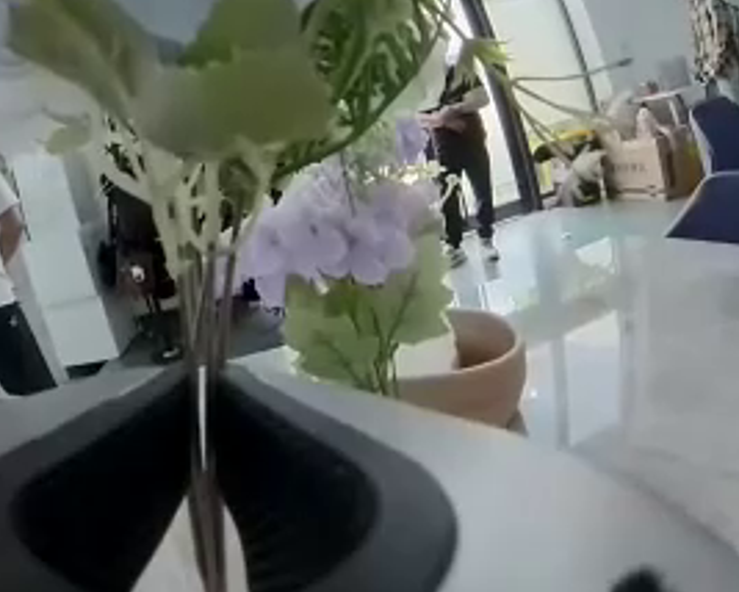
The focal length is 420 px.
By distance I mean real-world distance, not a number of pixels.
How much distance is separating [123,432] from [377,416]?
0.048 meters

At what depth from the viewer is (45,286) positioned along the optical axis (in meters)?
2.438

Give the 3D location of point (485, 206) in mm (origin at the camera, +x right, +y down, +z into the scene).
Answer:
(874, -626, 3214)

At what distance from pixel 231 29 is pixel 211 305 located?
0.067 meters

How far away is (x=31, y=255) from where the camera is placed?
235.7 centimetres

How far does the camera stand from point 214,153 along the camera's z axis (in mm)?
75

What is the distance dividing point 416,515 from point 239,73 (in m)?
0.079

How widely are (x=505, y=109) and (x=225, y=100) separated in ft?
12.883

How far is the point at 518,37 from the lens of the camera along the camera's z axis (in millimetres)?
3367

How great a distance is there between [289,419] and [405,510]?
2.8 centimetres

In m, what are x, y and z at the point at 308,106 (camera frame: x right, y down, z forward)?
(-0.010, -0.037, 0.077)

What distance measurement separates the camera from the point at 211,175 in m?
0.084

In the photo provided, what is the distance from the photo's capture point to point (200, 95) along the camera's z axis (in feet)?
0.222

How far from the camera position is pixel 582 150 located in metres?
3.452

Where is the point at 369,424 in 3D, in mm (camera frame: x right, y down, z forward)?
(1, 24, 85)

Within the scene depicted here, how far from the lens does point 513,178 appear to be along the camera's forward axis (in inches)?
145.57

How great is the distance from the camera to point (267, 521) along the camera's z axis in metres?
0.093
